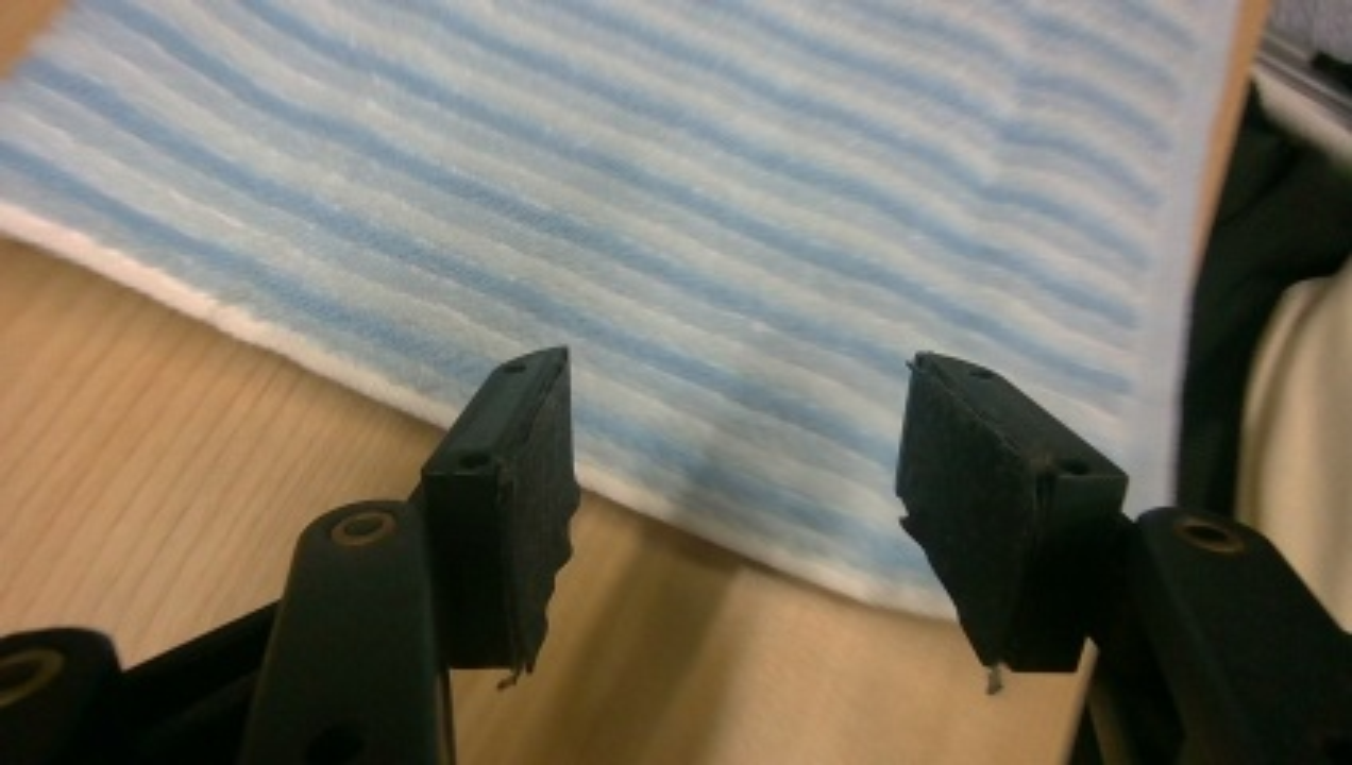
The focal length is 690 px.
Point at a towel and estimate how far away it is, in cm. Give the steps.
Position in the image: (747, 196)
Edge pixels: (176, 307), (1181, 307)
Size in pixels = 1181 - 176 = 1005 px
Physical size: about 23.8 cm
Distance = focal length * physical size / size in pixels = 690 * 23.8 / 1005 = 16.3 cm
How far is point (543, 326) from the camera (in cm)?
15.6
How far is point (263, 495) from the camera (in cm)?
14.0
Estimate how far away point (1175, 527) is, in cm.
6.9
